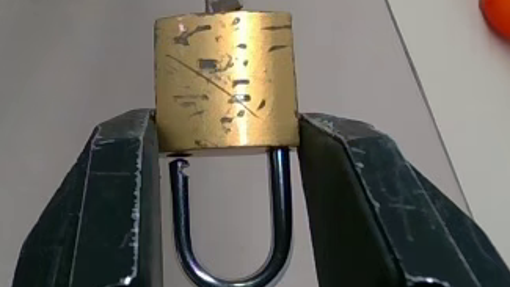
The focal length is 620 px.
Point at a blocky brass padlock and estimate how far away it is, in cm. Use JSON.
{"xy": [226, 91], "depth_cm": 10.4}
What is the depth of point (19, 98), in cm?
21.6
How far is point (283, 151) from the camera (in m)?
0.105
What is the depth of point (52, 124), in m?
0.217
